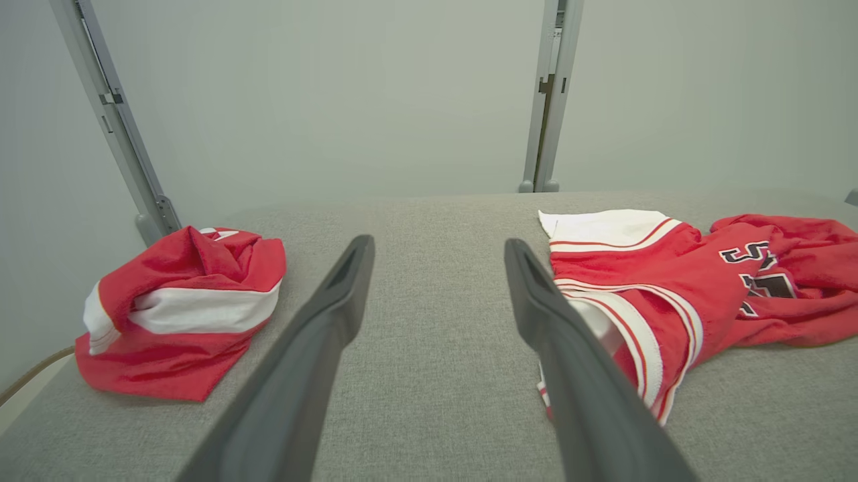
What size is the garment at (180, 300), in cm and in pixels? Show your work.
Physical size ≈ 12.2 cm
Opposite edges: (167, 398), (191, 227)
Apparent size = √((191 − 167)² + (398 − 227)²) = 173 px
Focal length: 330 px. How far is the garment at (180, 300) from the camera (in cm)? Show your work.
Depth = focal length × physical size / apparent size = 330 × 12.2 / 173 = 23.3 cm
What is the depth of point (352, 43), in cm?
71.4
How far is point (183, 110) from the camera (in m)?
0.754
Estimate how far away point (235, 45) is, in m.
0.698
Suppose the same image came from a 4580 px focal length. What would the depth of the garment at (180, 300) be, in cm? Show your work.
Depth = focal length × physical size / apparent size = 4580 × 12.2 / 173 = 323.0 cm
